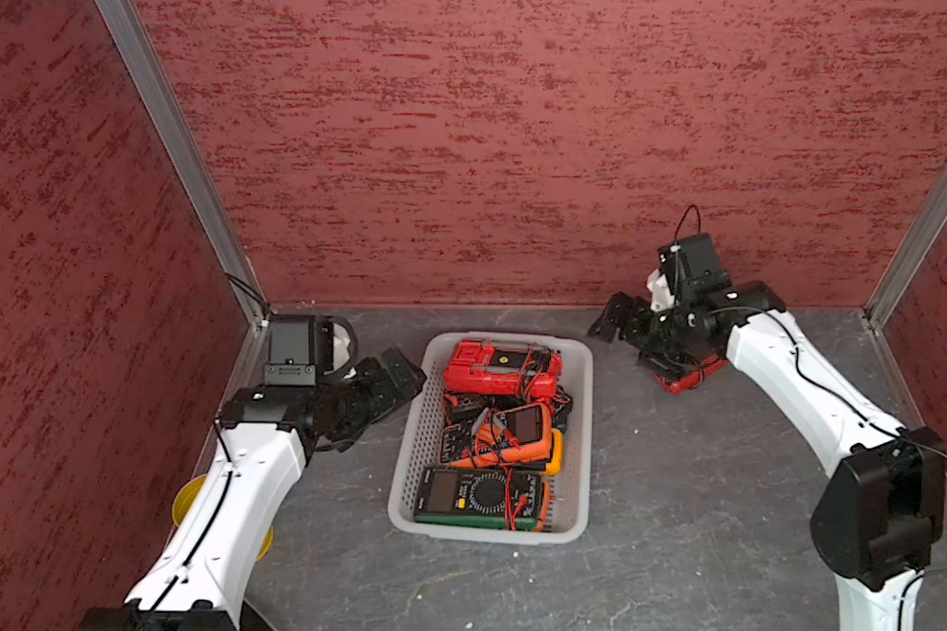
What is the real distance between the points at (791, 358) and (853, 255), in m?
0.684
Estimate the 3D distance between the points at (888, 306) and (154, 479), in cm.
129.0
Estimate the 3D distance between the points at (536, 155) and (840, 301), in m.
0.665
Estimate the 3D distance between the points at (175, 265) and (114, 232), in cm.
14.4
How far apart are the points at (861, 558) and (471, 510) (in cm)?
49.4
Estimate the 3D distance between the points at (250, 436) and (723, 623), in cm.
64.9
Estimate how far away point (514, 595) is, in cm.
89.0
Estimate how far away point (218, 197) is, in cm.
107.4
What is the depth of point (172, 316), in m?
1.000
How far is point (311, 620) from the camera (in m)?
0.868
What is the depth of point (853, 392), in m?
0.585
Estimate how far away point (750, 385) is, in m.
1.126
